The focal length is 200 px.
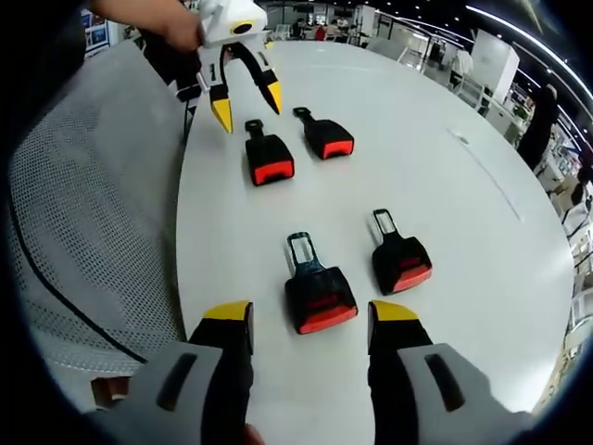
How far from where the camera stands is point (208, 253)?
175 millimetres

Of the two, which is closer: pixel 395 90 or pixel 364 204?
pixel 364 204

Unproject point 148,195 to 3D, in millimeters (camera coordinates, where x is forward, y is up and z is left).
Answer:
(182, 32, 186)

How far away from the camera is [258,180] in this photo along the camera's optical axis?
21.3 cm

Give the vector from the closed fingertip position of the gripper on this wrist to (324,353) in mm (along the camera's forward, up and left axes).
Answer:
(7, -45, -14)

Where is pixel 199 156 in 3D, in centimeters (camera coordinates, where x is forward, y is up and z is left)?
(25.4, 9.8, 15.4)

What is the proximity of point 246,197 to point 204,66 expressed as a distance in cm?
18.4

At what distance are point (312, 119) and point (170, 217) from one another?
10.31 inches

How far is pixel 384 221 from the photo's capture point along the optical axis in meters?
0.203

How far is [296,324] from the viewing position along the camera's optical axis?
0.136 metres

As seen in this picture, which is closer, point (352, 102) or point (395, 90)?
point (352, 102)

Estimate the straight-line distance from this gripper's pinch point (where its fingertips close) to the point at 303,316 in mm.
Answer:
12

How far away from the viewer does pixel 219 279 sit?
0.531 ft

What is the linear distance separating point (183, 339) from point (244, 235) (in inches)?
4.70

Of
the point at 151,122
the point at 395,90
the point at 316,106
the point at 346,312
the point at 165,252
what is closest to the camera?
the point at 346,312

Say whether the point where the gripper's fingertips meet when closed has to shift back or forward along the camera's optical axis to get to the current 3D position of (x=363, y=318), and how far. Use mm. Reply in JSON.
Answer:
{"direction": "forward", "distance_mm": 25}

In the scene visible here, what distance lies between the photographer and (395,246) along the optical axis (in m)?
0.168

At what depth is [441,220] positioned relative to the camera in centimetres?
21.5

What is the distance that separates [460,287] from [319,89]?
18.95 inches

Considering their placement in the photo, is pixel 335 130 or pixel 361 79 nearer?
pixel 335 130

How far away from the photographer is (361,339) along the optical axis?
0.140 metres

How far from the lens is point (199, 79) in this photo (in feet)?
0.559

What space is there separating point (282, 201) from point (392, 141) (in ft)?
0.762

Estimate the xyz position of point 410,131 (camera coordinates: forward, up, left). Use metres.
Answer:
(0.331, 0.187, -0.223)

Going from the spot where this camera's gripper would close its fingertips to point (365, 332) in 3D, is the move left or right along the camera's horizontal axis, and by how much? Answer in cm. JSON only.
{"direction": "right", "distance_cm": 5.0}

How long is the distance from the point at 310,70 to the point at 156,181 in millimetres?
549

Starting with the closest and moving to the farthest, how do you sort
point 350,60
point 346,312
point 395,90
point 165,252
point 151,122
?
point 346,312, point 165,252, point 151,122, point 395,90, point 350,60
